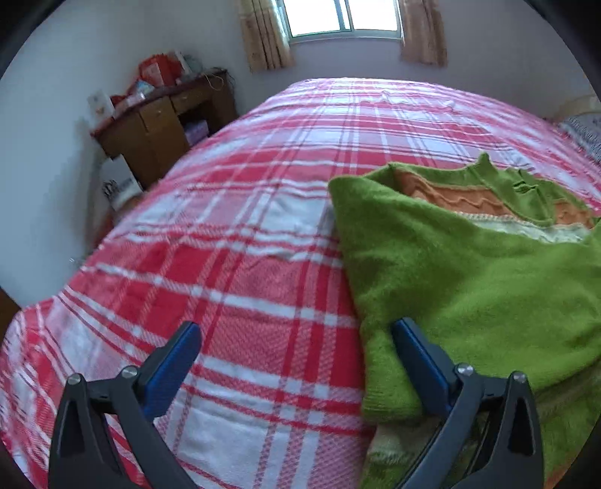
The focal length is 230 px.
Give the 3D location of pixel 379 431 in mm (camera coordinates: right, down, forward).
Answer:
(36, 75, 71)

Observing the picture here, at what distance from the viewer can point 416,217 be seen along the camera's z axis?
0.419 ft

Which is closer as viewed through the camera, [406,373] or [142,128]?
[406,373]

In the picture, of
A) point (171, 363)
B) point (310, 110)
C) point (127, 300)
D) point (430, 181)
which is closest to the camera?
point (171, 363)

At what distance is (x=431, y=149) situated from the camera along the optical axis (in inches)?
9.10

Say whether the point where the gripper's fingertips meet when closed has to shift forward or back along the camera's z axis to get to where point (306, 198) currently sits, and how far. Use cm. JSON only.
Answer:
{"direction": "forward", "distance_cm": 5.8}

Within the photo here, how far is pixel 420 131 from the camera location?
0.274 meters

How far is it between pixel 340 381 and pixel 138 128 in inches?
57.49

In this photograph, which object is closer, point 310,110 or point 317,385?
point 317,385

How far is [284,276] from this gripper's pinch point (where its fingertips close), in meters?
0.024

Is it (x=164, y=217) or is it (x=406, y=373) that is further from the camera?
(x=164, y=217)

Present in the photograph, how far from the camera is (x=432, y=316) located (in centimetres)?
10.0

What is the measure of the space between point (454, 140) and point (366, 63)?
1662 mm

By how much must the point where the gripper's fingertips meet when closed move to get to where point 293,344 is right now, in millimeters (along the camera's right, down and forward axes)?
(0, 11, -20)

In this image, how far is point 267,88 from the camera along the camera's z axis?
1.578 metres

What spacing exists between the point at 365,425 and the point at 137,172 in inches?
64.76

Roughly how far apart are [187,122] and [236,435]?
1.928 metres

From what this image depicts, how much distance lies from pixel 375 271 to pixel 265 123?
1.224 feet

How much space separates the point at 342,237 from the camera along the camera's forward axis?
14.4 cm

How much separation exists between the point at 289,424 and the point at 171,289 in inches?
4.60

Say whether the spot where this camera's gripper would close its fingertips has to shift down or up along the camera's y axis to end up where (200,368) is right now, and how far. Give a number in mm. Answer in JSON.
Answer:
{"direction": "down", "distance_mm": 27}

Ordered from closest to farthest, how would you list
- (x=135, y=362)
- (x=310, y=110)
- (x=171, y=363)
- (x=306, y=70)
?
(x=171, y=363), (x=135, y=362), (x=310, y=110), (x=306, y=70)

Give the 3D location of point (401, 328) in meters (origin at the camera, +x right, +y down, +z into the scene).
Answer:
(0.050, 0.034, 0.094)

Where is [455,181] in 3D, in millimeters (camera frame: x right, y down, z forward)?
(156, -71, 173)

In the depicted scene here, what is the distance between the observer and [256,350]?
0.111 m

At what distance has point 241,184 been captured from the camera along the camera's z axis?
22.1cm

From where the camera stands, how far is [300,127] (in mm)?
324
